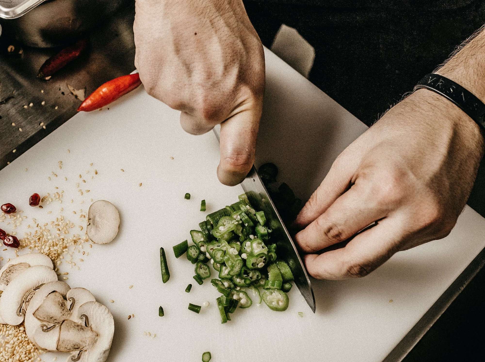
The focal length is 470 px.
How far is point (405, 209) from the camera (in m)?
0.291
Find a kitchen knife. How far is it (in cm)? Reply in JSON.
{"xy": [276, 230], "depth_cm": 36.8}
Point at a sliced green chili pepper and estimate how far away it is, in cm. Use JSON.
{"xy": [164, 266], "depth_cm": 38.9}
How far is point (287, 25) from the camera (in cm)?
49.1
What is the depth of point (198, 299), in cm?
38.8
